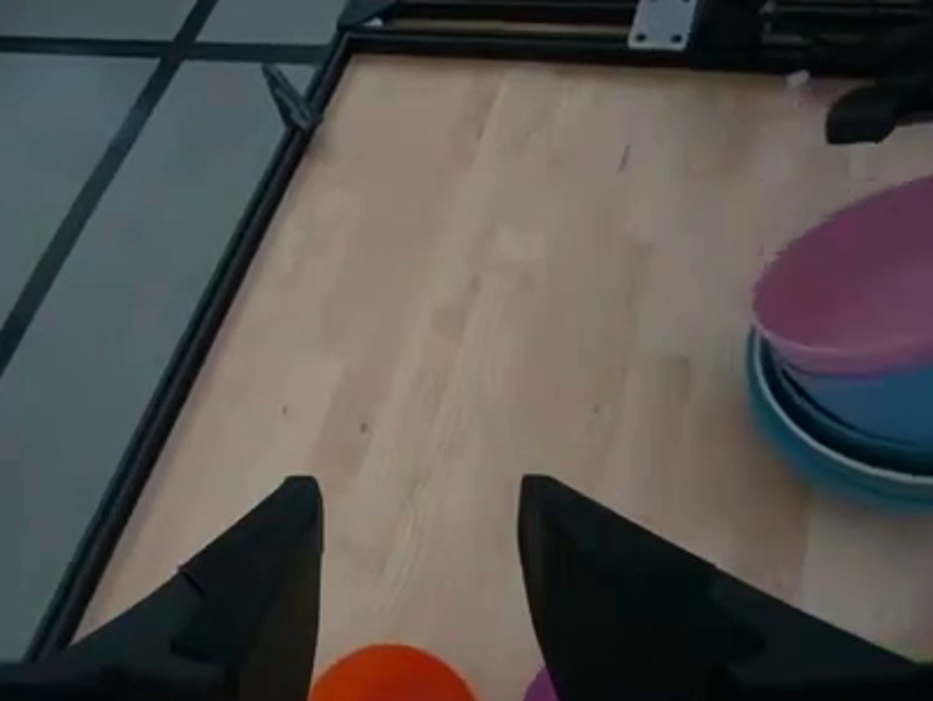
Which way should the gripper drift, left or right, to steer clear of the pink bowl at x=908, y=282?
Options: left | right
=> left
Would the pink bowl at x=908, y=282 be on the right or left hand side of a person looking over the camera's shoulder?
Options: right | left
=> right
